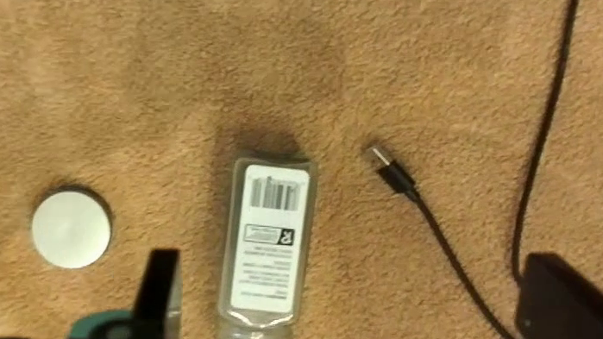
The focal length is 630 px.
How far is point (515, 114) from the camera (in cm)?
34.0
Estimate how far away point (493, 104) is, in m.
0.339
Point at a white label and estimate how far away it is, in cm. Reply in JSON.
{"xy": [276, 185], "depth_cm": 30.4}
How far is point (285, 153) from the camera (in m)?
0.341
